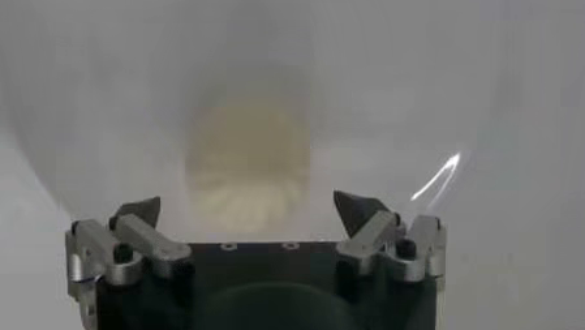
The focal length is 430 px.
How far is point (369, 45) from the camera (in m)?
0.288
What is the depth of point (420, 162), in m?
0.305
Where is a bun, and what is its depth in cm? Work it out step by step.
Pixel: (248, 159)
Edges: (248, 95), (248, 231)
Span in the image = 231 − 95 = 136 px
Real span ≈ 8.9 cm
Distance from the camera = focal length × real span ÷ span in the image = 430 × 8.9 ÷ 136 = 28.1 cm
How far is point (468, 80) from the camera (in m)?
0.302
